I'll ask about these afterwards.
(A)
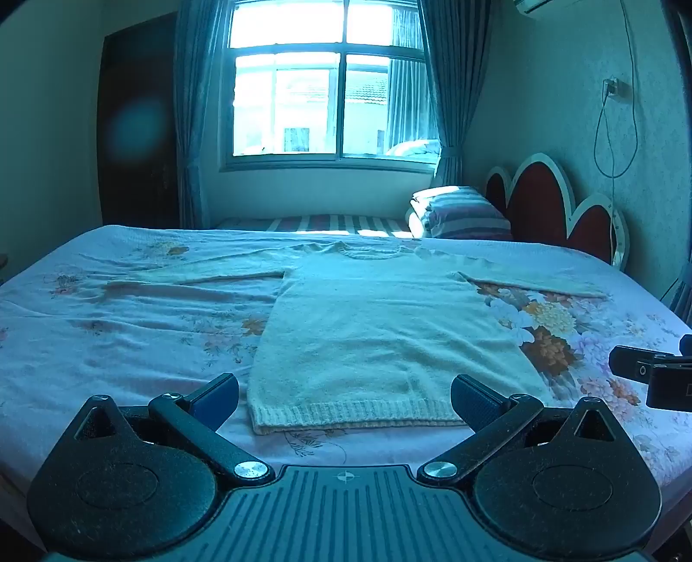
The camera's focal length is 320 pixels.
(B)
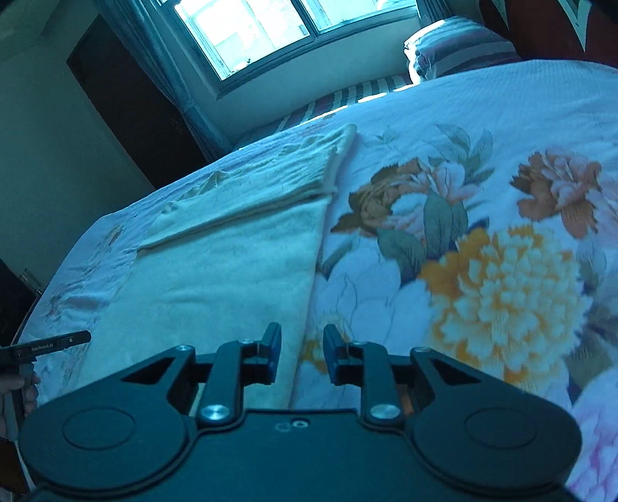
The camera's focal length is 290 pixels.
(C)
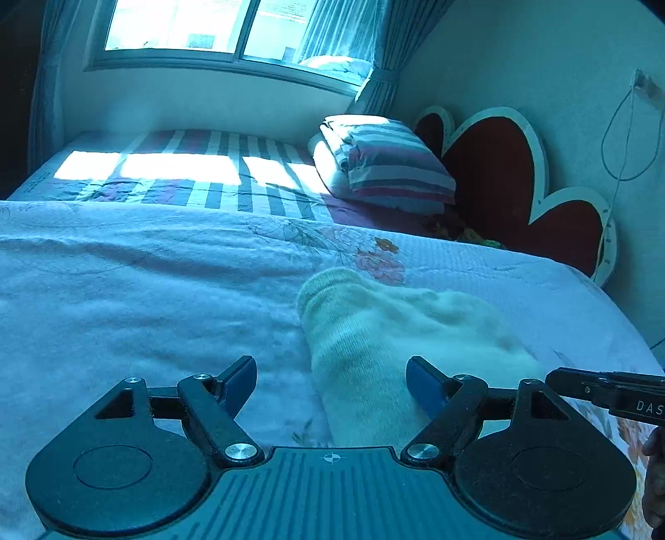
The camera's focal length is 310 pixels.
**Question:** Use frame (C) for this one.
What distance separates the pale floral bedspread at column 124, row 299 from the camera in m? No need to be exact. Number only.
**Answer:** 0.2

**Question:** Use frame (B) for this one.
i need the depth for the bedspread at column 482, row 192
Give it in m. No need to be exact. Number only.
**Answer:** 0.2

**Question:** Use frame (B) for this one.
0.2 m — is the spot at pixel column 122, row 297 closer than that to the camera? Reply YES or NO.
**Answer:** NO

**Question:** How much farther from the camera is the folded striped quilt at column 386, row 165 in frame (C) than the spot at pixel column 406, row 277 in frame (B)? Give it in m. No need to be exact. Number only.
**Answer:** 0.9

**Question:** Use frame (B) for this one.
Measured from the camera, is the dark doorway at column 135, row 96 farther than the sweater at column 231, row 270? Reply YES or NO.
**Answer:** YES

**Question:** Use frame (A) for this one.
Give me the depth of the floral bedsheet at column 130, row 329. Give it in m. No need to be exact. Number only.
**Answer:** 0.4

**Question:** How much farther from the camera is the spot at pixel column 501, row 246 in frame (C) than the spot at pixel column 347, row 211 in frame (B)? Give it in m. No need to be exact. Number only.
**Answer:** 0.9

